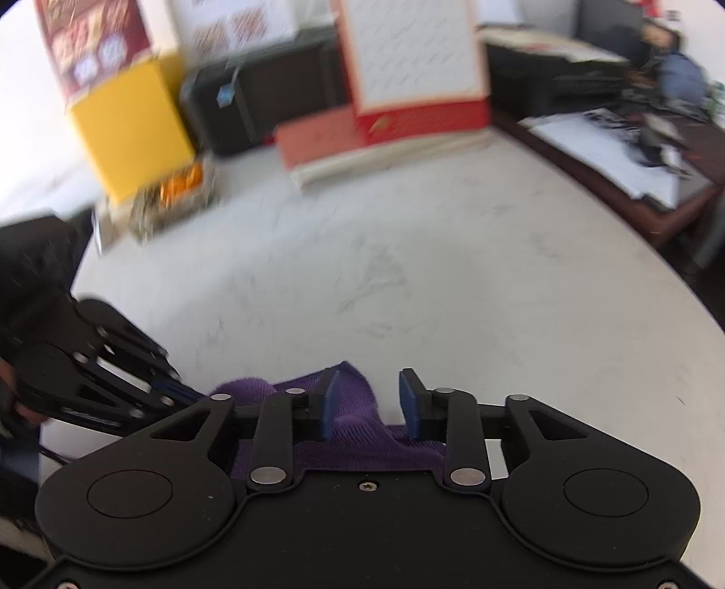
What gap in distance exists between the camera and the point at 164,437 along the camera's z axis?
0.07m

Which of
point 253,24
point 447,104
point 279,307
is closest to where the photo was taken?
point 279,307

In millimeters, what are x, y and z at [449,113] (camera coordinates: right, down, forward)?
(99, -224, 358)

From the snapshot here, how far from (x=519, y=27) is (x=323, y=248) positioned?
790 mm

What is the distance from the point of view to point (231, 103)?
16.13 inches

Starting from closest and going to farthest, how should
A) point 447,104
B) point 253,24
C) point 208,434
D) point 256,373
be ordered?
1. point 208,434
2. point 256,373
3. point 447,104
4. point 253,24

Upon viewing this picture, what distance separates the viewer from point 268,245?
1.084ft

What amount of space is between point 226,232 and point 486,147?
34.6 centimetres

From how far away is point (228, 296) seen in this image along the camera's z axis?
29.3 cm

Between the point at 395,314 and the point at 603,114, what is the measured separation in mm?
647

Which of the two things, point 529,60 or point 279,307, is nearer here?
point 279,307

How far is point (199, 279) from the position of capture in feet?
1.04

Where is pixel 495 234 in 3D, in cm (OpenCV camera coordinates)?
(11.9, -6.0, 29.6)

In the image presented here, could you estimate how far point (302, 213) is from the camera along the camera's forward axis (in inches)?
14.03

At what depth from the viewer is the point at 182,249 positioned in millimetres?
354

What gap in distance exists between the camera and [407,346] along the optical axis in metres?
0.24

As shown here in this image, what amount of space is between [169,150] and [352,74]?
34.9 cm

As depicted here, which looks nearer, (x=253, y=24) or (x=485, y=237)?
(x=485, y=237)

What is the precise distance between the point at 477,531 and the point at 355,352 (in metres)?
0.20

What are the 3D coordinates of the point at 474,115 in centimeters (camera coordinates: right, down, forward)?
(13.2, -22.8, 36.2)

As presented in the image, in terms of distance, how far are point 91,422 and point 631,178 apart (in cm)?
62.9

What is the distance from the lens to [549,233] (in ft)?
0.95

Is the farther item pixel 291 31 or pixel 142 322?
pixel 291 31
